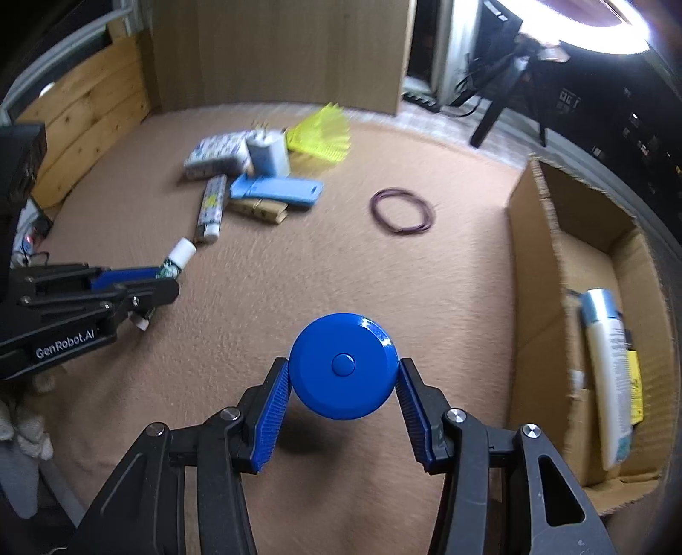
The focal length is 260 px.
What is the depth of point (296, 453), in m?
0.132
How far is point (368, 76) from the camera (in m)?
0.266
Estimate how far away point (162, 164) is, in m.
0.276
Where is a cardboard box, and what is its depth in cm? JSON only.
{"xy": [553, 245], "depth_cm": 12.2}
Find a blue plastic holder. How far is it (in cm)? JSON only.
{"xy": [342, 361], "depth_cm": 11.2}
